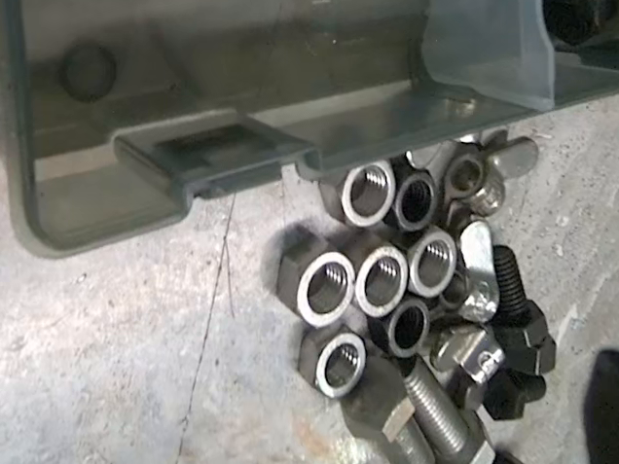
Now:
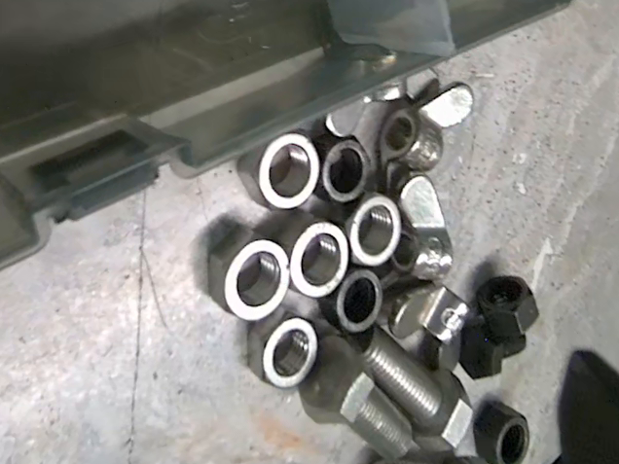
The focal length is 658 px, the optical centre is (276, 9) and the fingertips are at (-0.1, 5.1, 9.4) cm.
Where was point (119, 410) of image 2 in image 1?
[181, 387]
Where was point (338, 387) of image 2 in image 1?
[379, 406]
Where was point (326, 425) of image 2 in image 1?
[359, 441]
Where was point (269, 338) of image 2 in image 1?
[324, 346]
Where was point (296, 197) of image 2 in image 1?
[369, 218]
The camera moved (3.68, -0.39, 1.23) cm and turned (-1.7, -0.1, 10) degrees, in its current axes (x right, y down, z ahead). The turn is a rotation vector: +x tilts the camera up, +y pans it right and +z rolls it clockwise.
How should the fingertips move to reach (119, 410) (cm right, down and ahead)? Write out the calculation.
Same point in image 1: (181, 387)
Lens distortion: small
Without the rotation = (181, 387) rotated by (1.7, 0.1, -10) degrees = (248, 372)
Shift in x = 248 - 119 = 129 px
Pixels from centre = 248 - 276 = -28 px
Depth = (focal length * move right - pixels from centre * move ahead) / shift = (658 * 3.68 - (-28) * 1.23) / 129 = (2421.44 - (-34.44)) / 129 = 2455.88 / 129 = 19.0 cm
Right of the camera: about -4.5 cm
Down from the camera: about 10.8 cm
From the fingertips = (right, down, depth) - fingertips = (-4.5, 10.8, 19.0) - (-0.1, 5.1, 9.4) = (-4.4, 5.7, 9.6) cm
Between the fingers? no
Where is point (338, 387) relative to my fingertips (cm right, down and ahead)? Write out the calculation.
Same point in image 1: (379, 406)
Lens distortion: small
Without the rotation = (379, 406) rotated by (1.7, 0.1, -10) degrees = (443, 357)
Shift in x = 443 - 338 = 105 px
Pixels from centre = 443 - 276 = 167 px
Depth = (focal length * move right - pixels from centre * move ahead) / shift = (658 * 3.68 - 167 * 1.23) / 105 = (2421.44 - 205.41) / 105 = 2216.03 / 105 = 21.1 cm
Right of the camera: about 2.0 cm
Down from the camera: about 11.3 cm
From the fingertips = (right, down, depth) - fingertips = (2.0, 11.3, 21.1) - (-0.1, 5.1, 9.4) = (2.1, 6.2, 11.7) cm
Between the fingers? no
